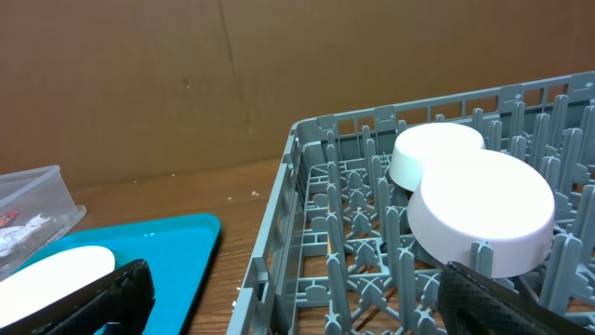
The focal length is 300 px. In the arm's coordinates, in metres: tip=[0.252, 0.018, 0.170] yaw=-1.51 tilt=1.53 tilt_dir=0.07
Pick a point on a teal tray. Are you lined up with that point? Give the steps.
Teal tray: pixel (172, 241)
Going straight down, the gripper lands: below the image
Offset right in the image ≈ -0.226 m
Offset up in the image ≈ 0.277 m
Image right, in the arm's axes = (cos(yaw), sin(yaw)) = (cos(-1.51), sin(-1.51)) = (0.061, -0.998)
Image up, in the arm's axes = (-sin(yaw), cos(yaw)) = (0.998, 0.061)
Move = offset right * image right + offset up * image up = -0.226 * (0.061, -0.998) + 0.277 * (0.998, 0.061) = (0.263, 0.242) m
Goal = tip + move = (0.252, 0.018) + (0.263, 0.242) = (0.515, 0.260) m
Length of the move = sqrt(0.263^2 + 0.242^2) = 0.357 m
Lined up (within 0.02 m)? 0.357 >= 0.02, so no
